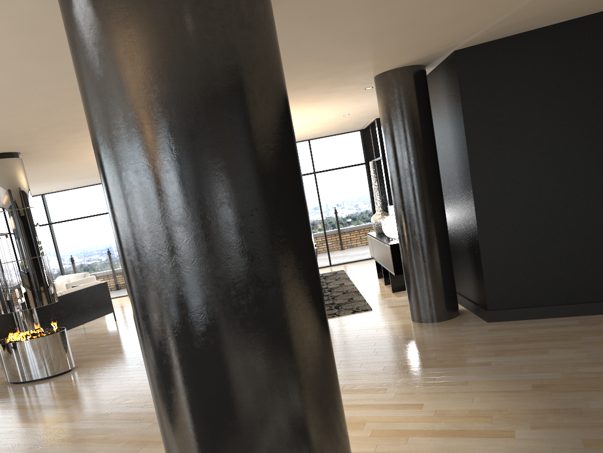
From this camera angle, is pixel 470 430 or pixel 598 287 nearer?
pixel 470 430

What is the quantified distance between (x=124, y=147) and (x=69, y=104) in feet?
9.33

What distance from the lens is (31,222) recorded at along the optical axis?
6304 mm

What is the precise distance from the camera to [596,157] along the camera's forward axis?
4.90 m

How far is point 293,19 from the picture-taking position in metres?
3.47

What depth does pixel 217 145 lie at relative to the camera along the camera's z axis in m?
2.12

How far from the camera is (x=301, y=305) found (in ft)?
7.54

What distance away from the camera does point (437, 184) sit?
18.8 feet

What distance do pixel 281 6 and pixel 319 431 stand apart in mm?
2381

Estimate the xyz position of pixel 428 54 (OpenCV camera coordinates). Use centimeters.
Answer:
(122, -164, 521)

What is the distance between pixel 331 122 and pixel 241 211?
7192 millimetres

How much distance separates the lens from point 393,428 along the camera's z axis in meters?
3.43

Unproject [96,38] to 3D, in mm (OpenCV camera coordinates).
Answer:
(-775, -707, 2057)

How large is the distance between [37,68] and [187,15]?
1.88 m

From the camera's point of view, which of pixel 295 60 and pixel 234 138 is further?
pixel 295 60

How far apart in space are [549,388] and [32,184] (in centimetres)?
965

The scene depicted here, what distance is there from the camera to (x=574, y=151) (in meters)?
4.96

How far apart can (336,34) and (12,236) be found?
452 cm

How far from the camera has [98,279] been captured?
12586 millimetres

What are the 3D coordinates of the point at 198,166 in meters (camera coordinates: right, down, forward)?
(-0.41, -0.23, 2.09)

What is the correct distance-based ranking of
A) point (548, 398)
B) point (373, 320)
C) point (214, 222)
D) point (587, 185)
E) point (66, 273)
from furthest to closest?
point (66, 273), point (373, 320), point (587, 185), point (548, 398), point (214, 222)

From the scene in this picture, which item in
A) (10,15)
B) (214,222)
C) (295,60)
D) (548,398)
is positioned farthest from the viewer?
(295,60)

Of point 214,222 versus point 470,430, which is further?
point 470,430
